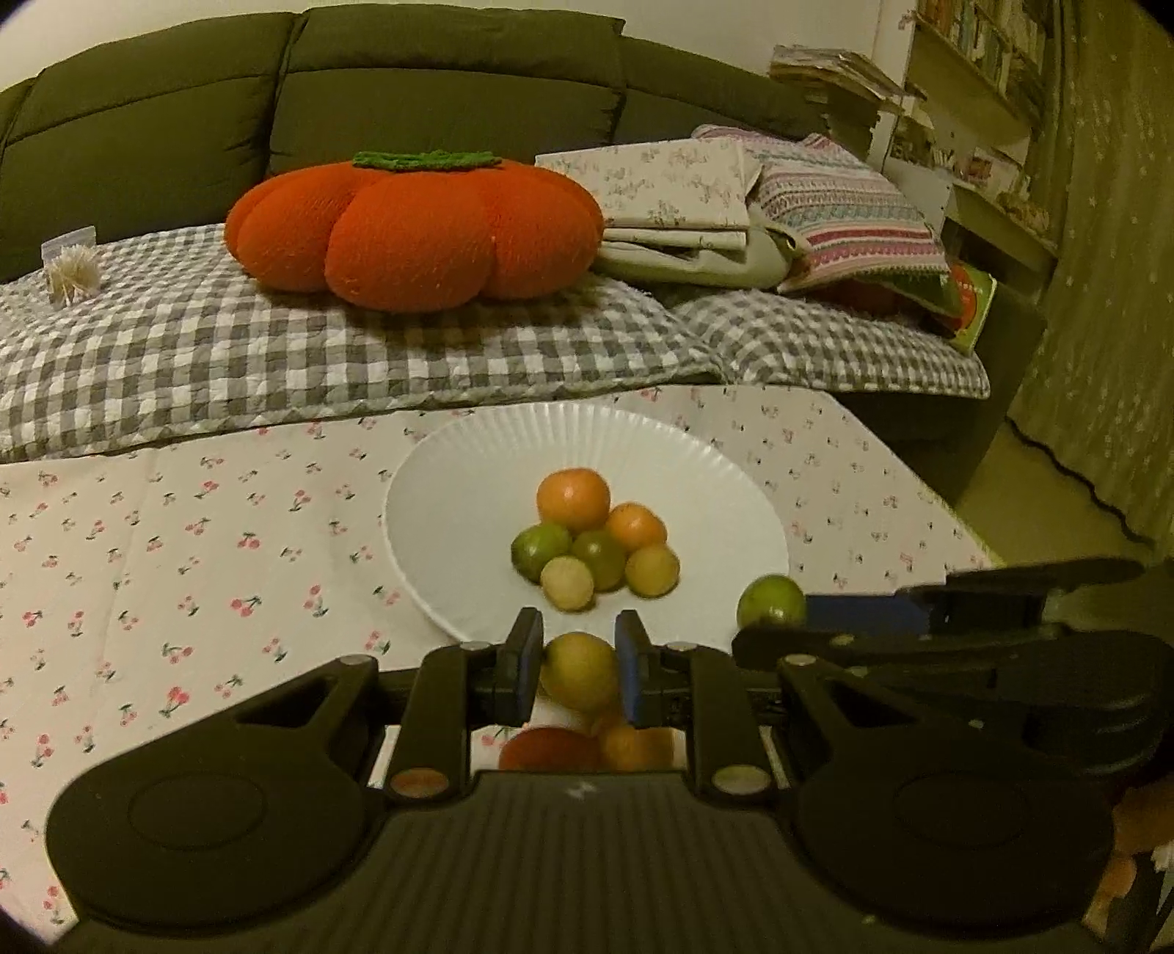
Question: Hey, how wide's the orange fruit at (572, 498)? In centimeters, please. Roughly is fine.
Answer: approx. 4 cm

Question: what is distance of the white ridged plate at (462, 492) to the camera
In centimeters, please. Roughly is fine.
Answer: approx. 30 cm

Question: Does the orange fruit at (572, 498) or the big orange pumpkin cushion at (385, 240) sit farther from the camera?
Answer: the big orange pumpkin cushion

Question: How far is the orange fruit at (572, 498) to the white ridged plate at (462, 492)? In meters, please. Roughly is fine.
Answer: approx. 0.06 m

